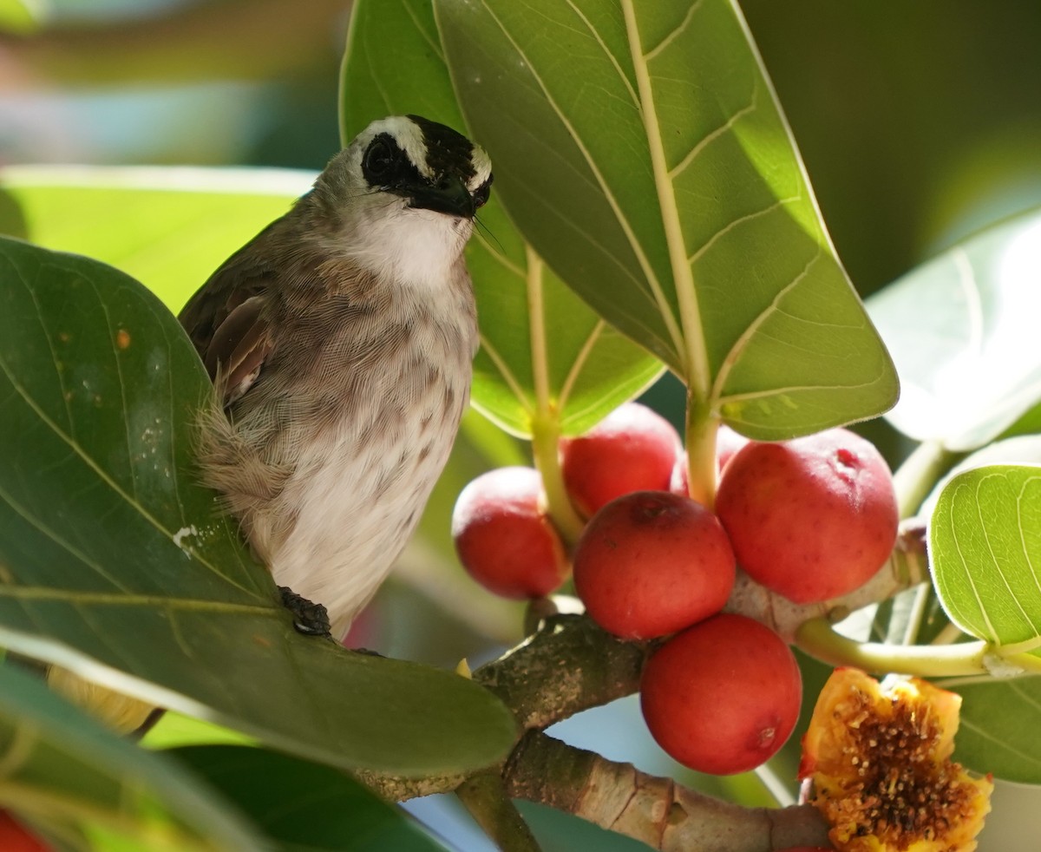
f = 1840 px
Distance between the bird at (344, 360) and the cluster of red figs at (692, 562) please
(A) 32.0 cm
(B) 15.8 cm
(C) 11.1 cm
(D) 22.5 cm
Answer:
(C) 11.1 cm
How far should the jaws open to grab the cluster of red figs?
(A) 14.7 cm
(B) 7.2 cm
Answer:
(B) 7.2 cm
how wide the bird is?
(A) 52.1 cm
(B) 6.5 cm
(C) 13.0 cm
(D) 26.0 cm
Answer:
(B) 6.5 cm
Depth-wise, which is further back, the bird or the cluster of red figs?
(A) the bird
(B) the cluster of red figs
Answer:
(A) the bird
